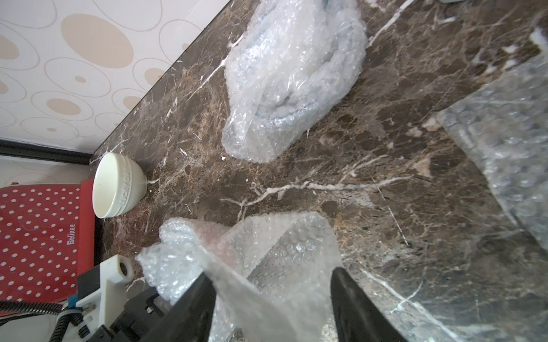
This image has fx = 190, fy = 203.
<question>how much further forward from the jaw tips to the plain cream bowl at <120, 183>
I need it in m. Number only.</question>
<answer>0.222</answer>
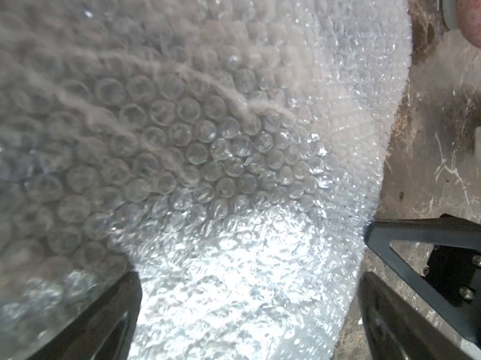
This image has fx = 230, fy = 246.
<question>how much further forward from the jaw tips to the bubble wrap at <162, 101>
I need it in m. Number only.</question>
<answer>0.037</answer>
